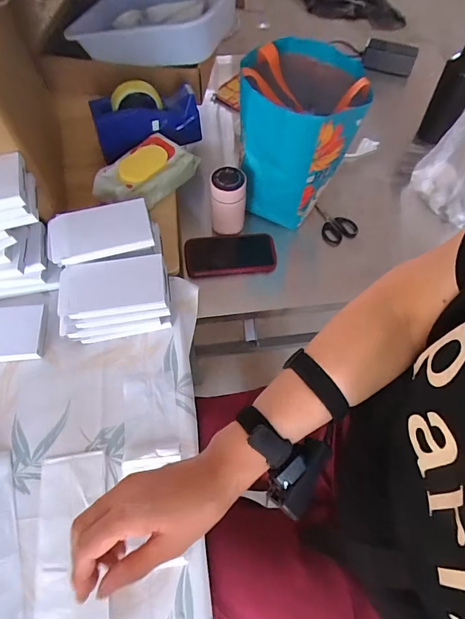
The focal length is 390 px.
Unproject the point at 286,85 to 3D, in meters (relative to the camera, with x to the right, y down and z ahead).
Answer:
(0.104, -0.432, 0.761)

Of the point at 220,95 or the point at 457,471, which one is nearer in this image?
the point at 457,471

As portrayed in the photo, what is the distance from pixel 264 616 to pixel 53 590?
25.0 cm

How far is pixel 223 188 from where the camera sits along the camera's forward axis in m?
0.695

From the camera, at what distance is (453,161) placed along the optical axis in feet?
2.603

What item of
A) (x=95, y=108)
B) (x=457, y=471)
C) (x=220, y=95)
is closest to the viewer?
(x=457, y=471)

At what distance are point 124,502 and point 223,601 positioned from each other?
26.6 centimetres

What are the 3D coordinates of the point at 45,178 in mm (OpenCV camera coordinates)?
(-313, -220, 661)

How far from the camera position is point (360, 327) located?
356mm

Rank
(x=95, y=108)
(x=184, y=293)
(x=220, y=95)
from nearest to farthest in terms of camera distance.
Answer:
1. (x=184, y=293)
2. (x=95, y=108)
3. (x=220, y=95)

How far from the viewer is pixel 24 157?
0.590 m

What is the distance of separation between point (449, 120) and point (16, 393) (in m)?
1.058

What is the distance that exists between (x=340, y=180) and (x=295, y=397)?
2.197 ft

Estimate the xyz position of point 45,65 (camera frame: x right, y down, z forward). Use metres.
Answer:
(-0.409, -0.537, 0.867)

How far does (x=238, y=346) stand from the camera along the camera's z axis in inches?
37.47

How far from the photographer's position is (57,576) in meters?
0.475

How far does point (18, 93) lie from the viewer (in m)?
0.696

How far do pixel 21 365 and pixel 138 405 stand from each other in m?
0.192

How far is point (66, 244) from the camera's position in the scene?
1.967ft

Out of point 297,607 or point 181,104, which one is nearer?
point 297,607

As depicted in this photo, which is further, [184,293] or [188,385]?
[184,293]

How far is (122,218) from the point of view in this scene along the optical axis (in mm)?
629

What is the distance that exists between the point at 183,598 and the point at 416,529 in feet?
1.014
